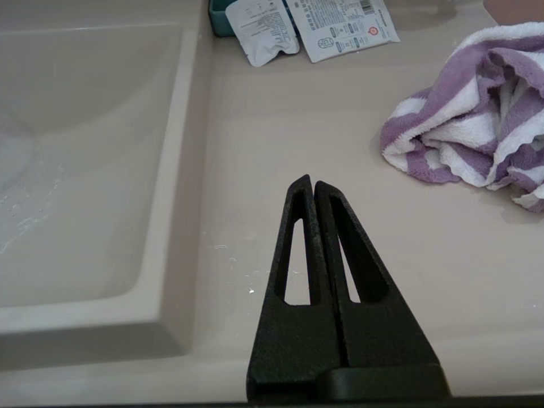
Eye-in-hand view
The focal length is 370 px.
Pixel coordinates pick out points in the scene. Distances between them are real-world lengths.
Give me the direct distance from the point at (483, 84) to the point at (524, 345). 195 millimetres
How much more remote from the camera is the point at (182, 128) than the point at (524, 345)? 63 millimetres
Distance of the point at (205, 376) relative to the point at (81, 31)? 357 millimetres
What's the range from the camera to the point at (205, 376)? 224 millimetres
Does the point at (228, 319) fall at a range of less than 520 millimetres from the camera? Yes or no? Yes
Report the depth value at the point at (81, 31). 375 millimetres
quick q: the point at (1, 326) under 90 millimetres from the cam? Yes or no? No
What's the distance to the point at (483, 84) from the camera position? 274 millimetres
